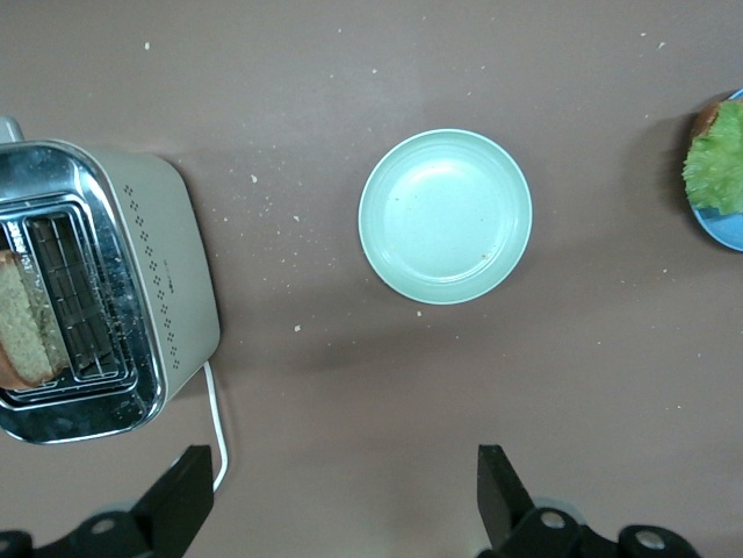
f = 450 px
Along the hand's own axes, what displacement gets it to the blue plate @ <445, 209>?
92 mm right; 117 mm up; 377 mm forward
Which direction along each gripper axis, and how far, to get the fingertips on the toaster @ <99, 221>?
204 mm left; 94 mm up; 190 mm forward
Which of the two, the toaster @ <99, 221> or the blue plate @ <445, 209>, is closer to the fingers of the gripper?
the toaster
